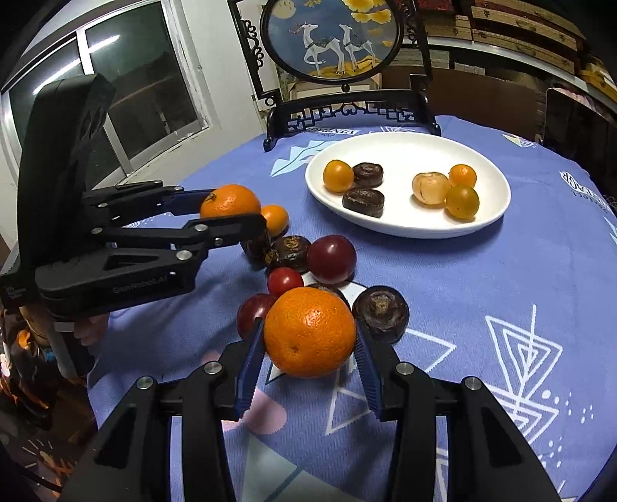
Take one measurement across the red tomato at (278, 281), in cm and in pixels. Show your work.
Actual size ≈ 2.7 cm
Edge pixels: (267, 287), (299, 273)
Apparent size = √((299 - 267)² + (287 - 273)²) = 35 px
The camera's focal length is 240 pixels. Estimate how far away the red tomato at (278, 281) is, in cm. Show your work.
Depth = focal length × actual size / apparent size = 240 × 2.7 / 35 = 18.5 cm
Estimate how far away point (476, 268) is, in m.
0.173
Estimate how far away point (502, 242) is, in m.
0.182
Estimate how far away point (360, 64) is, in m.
0.368
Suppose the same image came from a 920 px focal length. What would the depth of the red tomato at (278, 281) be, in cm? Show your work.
Depth = focal length × actual size / apparent size = 920 × 2.7 / 35 = 71.0 cm
